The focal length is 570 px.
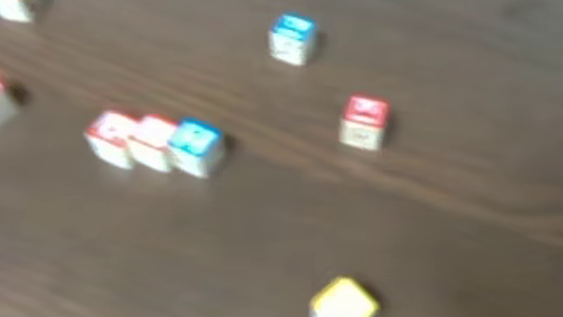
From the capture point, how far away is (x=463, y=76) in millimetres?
526

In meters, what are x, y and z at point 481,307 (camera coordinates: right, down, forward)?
(0.145, 0.108, 0.394)

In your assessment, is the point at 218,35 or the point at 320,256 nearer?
the point at 320,256

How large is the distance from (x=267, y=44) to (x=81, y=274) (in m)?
0.270

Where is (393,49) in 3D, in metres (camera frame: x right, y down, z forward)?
(0.109, -0.104, 0.548)

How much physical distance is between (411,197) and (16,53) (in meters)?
0.388

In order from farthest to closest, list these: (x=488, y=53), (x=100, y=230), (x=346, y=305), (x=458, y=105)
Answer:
(x=488, y=53) > (x=458, y=105) > (x=100, y=230) > (x=346, y=305)

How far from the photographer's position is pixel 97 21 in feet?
1.910

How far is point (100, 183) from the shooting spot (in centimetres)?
47.0

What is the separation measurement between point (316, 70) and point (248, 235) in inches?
7.12

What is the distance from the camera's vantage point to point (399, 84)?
0.522 metres

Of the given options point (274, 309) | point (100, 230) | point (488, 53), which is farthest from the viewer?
point (488, 53)

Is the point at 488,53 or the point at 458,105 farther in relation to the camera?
the point at 488,53

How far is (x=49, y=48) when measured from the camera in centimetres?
56.2

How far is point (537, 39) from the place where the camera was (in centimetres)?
55.3

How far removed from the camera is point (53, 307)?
40.9 cm

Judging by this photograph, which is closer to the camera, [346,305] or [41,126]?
[346,305]

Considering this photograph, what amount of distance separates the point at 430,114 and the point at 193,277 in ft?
0.811

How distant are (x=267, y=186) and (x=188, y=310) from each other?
0.385 ft

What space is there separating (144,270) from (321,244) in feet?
0.434

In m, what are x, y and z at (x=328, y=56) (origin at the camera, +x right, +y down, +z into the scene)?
(0.046, -0.095, 0.546)

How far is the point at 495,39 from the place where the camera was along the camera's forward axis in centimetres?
55.4

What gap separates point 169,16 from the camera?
0.584 m
